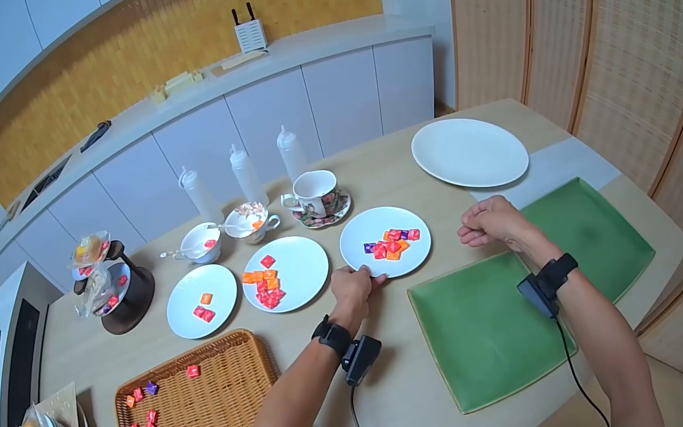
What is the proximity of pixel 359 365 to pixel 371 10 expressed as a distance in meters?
2.566

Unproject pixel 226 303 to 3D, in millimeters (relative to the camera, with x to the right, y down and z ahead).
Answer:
(-229, 171, 572)

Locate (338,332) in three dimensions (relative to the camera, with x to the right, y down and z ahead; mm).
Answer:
(-5, 159, 402)

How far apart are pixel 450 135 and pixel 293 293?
571mm

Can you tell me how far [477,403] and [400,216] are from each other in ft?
1.275

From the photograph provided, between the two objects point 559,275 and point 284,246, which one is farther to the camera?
point 284,246

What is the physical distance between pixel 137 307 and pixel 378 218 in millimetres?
599

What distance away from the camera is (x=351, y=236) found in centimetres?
62.1

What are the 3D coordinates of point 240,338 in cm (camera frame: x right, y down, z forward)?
(-18.3, 21.9, 51.2)

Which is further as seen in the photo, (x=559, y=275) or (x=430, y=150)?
(x=430, y=150)

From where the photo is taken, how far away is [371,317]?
51.6cm

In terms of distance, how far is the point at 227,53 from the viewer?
6.626ft

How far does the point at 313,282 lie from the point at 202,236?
312 mm

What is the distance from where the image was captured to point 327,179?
67.2 centimetres

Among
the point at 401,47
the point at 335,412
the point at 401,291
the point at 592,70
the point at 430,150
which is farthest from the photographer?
the point at 401,47

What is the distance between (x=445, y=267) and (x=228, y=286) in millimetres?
426

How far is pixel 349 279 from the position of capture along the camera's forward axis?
47.6 centimetres

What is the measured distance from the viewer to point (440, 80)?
6.728 ft

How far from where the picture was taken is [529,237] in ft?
1.162

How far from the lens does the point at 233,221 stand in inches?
27.33

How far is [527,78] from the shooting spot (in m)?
1.431

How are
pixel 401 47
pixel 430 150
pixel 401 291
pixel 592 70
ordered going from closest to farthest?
pixel 401 291
pixel 430 150
pixel 592 70
pixel 401 47

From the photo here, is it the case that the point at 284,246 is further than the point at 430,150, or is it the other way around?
the point at 430,150
